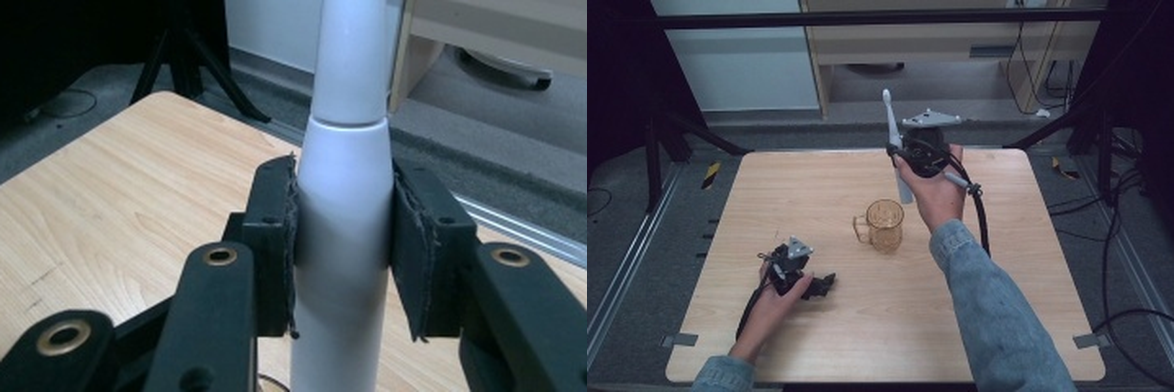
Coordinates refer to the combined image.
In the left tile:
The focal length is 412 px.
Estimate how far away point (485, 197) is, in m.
1.239
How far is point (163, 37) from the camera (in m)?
1.402
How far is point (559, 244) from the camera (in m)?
1.101
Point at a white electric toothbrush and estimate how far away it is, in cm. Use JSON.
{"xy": [347, 165], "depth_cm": 8.6}
